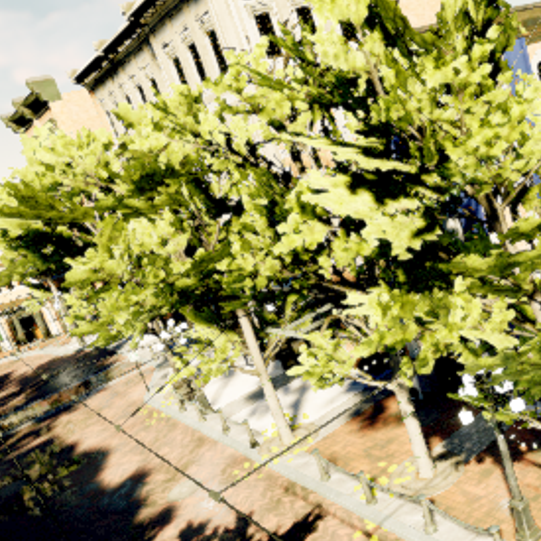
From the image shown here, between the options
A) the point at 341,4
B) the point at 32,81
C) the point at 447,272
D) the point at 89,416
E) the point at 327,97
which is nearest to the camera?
the point at 341,4

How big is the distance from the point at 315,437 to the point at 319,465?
8.21ft

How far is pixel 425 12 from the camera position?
23.4 meters

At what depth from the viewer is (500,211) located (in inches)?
297

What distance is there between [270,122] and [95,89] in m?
22.6

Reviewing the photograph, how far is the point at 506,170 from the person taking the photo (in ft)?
23.1

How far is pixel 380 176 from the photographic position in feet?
29.3

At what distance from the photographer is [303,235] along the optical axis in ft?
28.3

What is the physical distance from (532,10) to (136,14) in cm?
1382

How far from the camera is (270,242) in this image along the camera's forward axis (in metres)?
13.0

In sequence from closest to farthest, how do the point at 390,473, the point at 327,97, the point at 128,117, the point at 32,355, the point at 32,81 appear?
the point at 327,97 < the point at 390,473 < the point at 128,117 < the point at 32,81 < the point at 32,355

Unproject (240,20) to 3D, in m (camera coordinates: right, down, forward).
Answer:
(-0.74, -7.70, 19.93)

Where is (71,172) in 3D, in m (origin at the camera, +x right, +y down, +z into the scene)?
(-4.55, -2.36, 16.29)

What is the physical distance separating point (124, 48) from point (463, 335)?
2353 centimetres

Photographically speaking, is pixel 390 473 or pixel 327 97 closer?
pixel 327 97

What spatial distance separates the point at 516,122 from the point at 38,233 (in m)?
20.4

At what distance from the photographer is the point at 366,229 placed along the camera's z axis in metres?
7.89

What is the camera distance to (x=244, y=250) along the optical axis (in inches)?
513

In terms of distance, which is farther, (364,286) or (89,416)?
(89,416)

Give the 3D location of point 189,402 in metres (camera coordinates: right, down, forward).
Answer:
(-2.66, 4.71, 23.54)

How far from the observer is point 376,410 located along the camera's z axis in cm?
1865

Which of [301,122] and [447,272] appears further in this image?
[301,122]

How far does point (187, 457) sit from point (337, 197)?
14699mm
